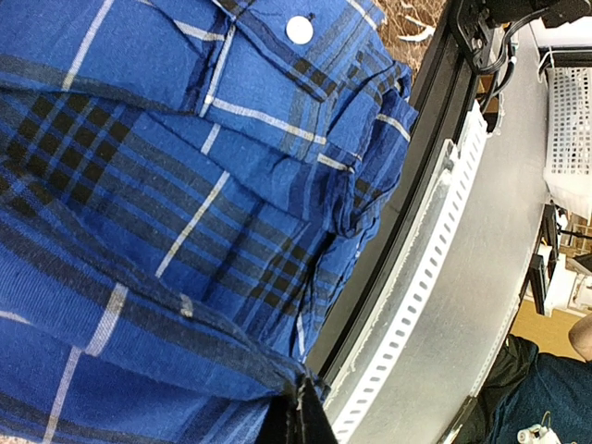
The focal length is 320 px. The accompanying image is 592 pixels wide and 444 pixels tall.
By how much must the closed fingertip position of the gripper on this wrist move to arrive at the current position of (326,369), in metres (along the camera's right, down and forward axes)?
(0.023, 0.045, 0.107)

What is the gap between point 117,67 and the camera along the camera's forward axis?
0.09 m

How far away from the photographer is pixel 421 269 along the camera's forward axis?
0.23 meters

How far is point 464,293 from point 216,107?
31.3 centimetres

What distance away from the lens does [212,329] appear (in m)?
0.09

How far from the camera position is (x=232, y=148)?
0.413 feet

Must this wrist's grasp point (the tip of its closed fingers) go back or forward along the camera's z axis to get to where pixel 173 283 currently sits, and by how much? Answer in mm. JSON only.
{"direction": "forward", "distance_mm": 31}

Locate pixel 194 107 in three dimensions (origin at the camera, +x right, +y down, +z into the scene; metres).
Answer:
(-0.035, -0.044, 0.112)

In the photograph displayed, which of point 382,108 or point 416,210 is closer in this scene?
point 382,108

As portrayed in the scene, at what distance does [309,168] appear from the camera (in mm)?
146

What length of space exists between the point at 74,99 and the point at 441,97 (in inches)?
9.65

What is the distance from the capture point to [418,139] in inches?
8.25

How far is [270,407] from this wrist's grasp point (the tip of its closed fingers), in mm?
21

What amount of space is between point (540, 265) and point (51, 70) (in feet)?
2.32

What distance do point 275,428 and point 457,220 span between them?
0.25 m

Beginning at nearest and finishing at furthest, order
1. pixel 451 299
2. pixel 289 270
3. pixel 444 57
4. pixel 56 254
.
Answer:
pixel 56 254 → pixel 289 270 → pixel 444 57 → pixel 451 299

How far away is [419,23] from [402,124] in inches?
4.30

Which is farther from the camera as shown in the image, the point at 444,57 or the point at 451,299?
the point at 451,299

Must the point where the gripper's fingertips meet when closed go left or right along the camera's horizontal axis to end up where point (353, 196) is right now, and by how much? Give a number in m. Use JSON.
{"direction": "right", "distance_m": 0.029}

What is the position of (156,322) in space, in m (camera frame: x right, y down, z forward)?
(-0.037, 0.028, 0.082)

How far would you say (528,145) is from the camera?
378mm

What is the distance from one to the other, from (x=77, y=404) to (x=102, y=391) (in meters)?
0.01

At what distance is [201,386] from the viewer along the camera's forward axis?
3.31 inches

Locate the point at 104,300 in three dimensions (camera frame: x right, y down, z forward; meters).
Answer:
(-0.049, 0.020, 0.073)

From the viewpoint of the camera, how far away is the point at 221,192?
0.13 metres

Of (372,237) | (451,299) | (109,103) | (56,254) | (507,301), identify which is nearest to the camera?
(56,254)

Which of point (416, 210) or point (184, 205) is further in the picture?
point (416, 210)
